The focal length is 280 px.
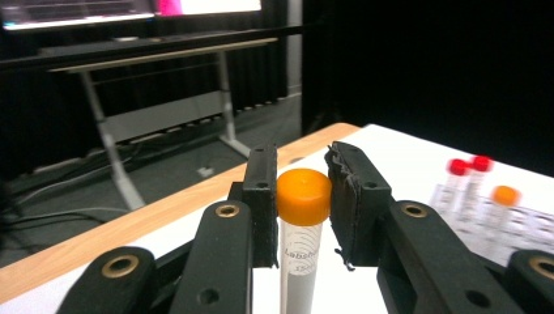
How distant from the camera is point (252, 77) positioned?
2.488 m

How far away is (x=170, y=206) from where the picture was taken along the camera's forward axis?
502 millimetres

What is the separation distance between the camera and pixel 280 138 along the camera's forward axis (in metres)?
2.100

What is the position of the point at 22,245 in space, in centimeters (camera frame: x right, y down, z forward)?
(-114.8, 39.6, 127.3)

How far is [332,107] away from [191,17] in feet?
4.078

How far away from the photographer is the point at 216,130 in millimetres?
2272

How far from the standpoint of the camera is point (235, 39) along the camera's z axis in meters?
1.237

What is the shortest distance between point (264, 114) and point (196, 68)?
737 mm

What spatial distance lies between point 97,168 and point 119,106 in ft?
1.372

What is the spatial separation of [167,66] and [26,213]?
1.150 m

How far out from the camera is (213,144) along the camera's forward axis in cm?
205.7

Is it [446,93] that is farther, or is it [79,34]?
[79,34]

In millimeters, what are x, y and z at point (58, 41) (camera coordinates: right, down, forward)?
(-1253, -665, 1611)

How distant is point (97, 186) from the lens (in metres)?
1.656

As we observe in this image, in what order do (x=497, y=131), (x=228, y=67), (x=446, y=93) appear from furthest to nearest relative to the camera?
(x=228, y=67)
(x=446, y=93)
(x=497, y=131)

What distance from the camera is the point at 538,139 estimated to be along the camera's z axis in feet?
2.688

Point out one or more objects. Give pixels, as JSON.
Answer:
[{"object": "orange-capped clear plastic tube", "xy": [301, 261]}]

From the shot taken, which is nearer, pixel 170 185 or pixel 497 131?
pixel 497 131
